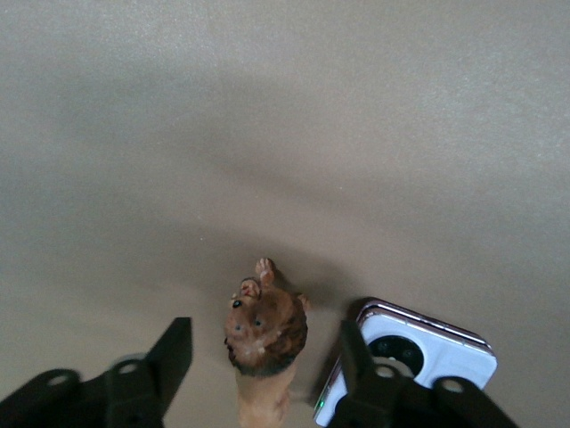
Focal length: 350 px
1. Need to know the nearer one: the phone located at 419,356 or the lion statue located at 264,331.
lion statue
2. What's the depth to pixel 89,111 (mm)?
180
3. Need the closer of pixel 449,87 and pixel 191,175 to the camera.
pixel 449,87
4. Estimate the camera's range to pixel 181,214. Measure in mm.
189
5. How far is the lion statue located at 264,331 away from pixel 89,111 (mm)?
147
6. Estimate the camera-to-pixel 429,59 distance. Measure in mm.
150
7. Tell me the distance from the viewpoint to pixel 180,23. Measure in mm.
161
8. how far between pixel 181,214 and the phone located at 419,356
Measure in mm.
143
